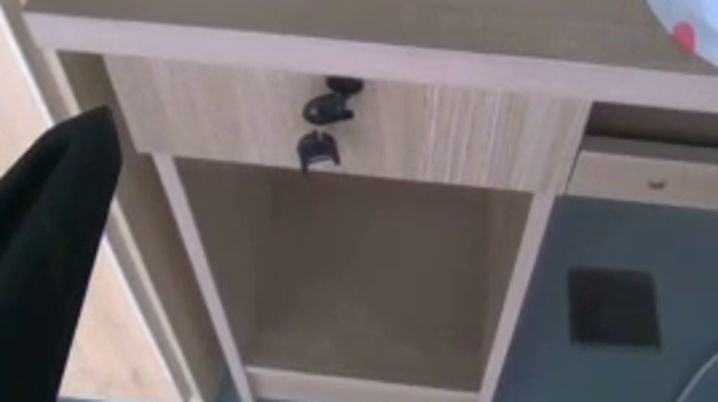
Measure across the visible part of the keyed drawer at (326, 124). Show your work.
Real size ≈ 28.2 cm
Opposite edges: (123, 105), (573, 147)
Size in the image = √((573 − 123)² + (147 − 105)²) = 452 px
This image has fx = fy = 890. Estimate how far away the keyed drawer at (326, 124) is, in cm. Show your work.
Distance from the camera = focal length × real size ÷ size in the image = 890 × 28.2 ÷ 452 = 55.5 cm
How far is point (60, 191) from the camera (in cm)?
11.2
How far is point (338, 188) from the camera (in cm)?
106.1
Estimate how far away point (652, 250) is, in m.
1.17
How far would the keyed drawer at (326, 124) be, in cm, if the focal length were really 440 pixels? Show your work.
Distance from the camera = focal length × real size ÷ size in the image = 440 × 28.2 ÷ 452 = 27.5 cm
